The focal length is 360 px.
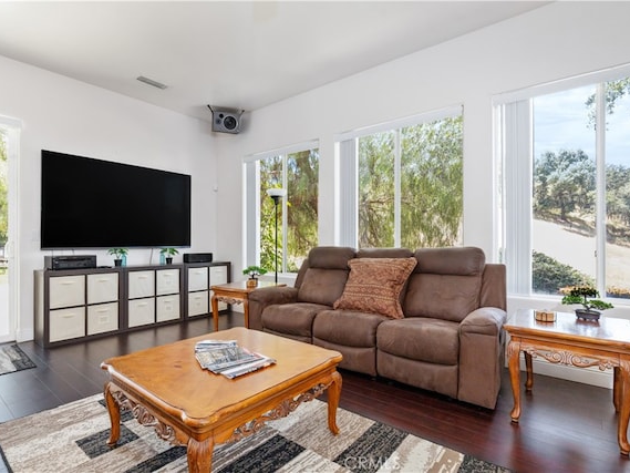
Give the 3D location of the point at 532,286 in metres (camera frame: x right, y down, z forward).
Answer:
(1.81, 0.42, 3.03)

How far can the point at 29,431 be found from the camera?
1.93 meters

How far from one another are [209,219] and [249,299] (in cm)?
258

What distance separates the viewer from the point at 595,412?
2243mm

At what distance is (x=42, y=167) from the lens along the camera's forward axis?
3.79m

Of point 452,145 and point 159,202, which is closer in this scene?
point 452,145

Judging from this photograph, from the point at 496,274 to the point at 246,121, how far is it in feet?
13.0

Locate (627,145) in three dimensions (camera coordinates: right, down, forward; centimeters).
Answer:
(229, -67, 267)

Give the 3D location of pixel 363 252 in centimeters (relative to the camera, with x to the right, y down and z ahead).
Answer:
(47, 15, 345)

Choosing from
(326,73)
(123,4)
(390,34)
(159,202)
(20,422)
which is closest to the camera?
(20,422)

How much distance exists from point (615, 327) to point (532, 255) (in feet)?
3.28

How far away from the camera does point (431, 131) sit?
3.63 m

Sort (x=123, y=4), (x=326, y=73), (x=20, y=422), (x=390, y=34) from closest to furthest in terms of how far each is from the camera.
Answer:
1. (x=20, y=422)
2. (x=123, y=4)
3. (x=390, y=34)
4. (x=326, y=73)

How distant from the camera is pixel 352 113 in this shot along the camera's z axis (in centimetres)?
409

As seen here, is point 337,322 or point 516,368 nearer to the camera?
point 516,368

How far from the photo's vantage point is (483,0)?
281 cm

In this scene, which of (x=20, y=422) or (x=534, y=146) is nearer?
(x=20, y=422)

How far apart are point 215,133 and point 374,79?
2.81m

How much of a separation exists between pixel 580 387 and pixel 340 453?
6.56ft

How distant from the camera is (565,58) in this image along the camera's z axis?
2811 mm

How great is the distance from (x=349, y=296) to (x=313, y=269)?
74 centimetres

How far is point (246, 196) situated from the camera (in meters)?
5.33

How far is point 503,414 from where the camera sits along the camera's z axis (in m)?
2.18
